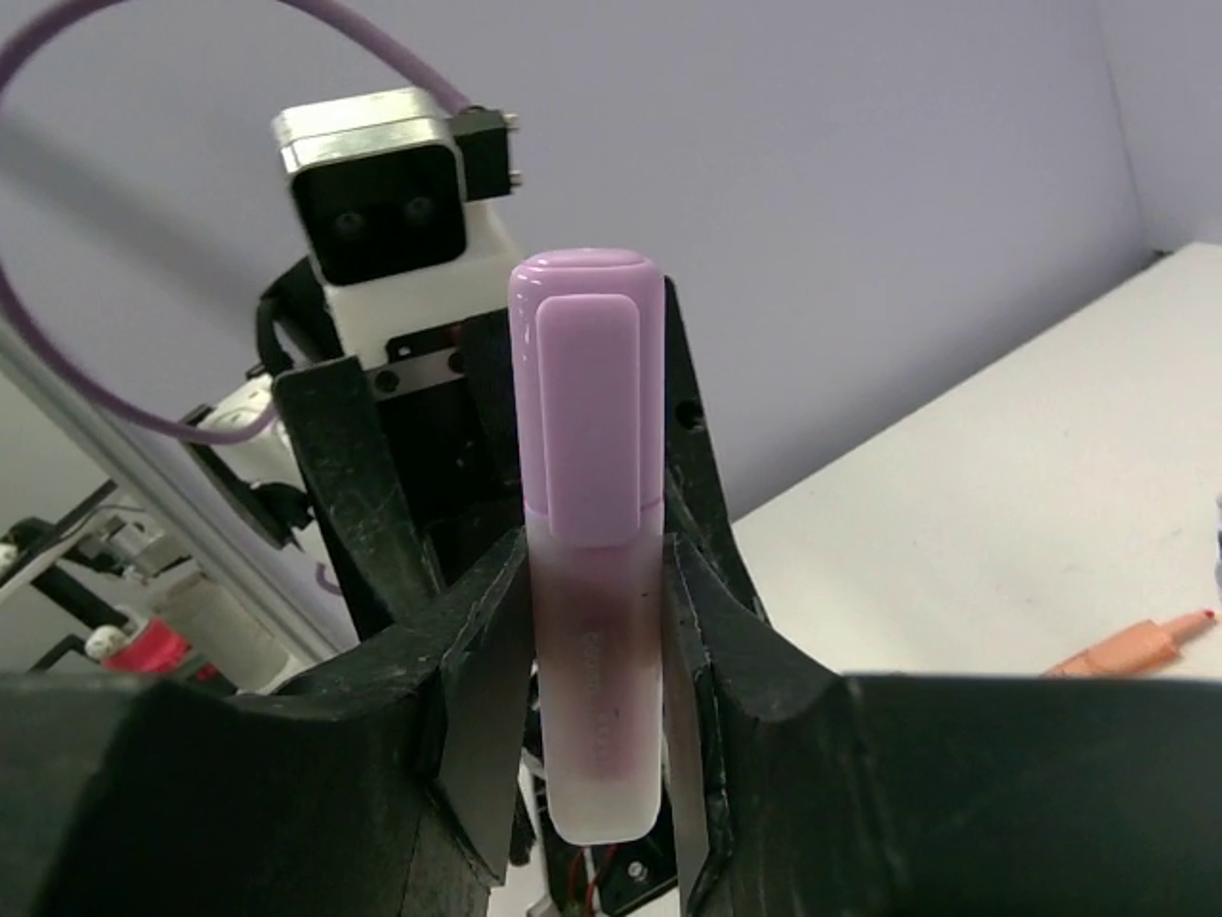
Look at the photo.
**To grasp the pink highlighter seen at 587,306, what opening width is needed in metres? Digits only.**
0.022

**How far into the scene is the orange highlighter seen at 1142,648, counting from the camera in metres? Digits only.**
0.452

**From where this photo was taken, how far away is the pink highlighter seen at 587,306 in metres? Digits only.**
0.110

